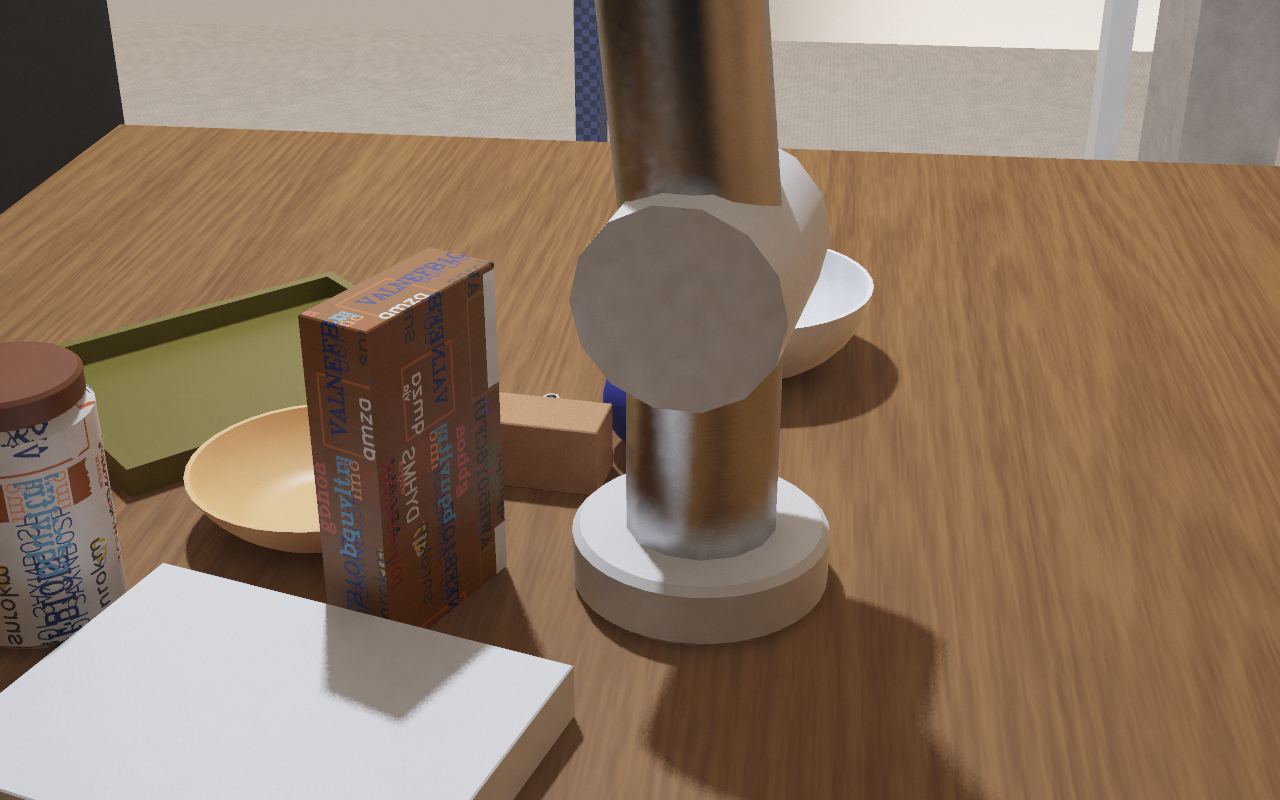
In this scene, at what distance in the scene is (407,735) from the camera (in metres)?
0.706

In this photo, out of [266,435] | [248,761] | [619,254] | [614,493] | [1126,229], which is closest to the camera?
[248,761]

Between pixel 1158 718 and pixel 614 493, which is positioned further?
pixel 614 493

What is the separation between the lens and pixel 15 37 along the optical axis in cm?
137.3

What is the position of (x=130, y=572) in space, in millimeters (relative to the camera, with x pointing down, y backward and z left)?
(92, -875, 272)

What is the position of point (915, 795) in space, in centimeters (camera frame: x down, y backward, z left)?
(17.3, -71.6, -12.0)

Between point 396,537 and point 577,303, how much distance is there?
0.143 m

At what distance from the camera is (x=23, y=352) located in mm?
801

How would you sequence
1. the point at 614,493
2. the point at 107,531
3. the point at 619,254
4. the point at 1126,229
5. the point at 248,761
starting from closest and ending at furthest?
the point at 248,761
the point at 619,254
the point at 107,531
the point at 614,493
the point at 1126,229

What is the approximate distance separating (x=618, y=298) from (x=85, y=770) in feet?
1.005

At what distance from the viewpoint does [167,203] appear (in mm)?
1387

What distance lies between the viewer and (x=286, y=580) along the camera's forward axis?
86.9 centimetres

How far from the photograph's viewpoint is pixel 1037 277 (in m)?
1.242

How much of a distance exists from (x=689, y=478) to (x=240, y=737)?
24.3 centimetres

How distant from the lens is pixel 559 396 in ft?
3.485

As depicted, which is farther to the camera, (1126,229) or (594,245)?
(1126,229)

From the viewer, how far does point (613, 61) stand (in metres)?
0.728

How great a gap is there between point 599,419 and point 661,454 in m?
0.146

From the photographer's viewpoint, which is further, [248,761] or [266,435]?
[266,435]

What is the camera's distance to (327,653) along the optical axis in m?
0.760

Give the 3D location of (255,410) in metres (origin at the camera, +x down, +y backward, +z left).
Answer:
(0.007, -1.038, 0.243)

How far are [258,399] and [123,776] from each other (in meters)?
0.402

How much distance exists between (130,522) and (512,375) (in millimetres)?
276
